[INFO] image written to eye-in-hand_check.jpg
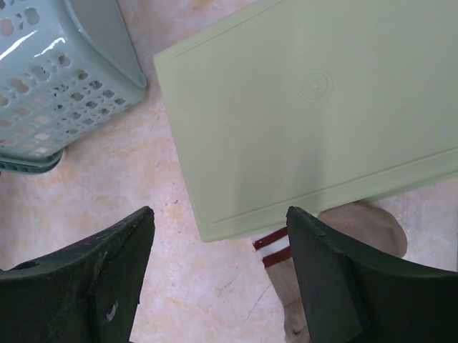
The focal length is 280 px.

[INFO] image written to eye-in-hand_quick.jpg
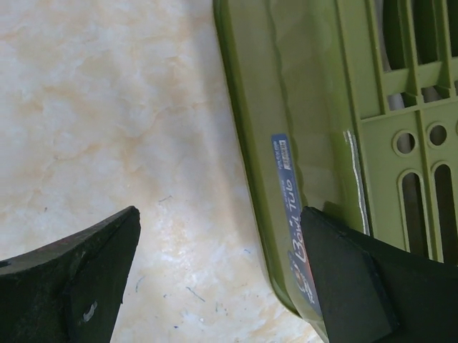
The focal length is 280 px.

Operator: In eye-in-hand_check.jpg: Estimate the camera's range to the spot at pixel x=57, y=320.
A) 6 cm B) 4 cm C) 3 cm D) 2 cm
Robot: A
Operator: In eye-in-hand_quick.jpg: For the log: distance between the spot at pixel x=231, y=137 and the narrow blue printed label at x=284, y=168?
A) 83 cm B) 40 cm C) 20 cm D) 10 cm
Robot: D
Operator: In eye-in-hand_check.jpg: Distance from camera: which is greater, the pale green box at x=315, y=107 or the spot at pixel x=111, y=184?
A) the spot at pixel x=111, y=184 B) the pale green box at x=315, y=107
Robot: A
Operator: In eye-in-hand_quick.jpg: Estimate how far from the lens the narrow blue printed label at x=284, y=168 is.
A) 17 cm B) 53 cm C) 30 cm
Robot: A
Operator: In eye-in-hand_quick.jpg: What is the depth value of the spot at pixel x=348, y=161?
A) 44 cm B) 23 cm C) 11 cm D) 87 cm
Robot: C
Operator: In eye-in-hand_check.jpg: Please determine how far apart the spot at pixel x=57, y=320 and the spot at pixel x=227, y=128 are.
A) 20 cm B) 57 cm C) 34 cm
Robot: A
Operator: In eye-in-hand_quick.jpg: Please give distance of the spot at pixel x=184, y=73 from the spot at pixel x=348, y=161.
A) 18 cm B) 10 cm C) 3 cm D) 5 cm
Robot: A
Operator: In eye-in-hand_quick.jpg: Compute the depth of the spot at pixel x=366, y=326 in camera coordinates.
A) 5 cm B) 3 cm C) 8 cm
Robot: C
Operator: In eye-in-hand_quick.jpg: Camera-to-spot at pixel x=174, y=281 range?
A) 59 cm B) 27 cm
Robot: B
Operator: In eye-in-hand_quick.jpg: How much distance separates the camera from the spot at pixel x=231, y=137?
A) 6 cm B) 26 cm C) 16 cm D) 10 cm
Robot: B
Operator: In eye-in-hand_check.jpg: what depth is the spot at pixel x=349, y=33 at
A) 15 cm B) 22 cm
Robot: B
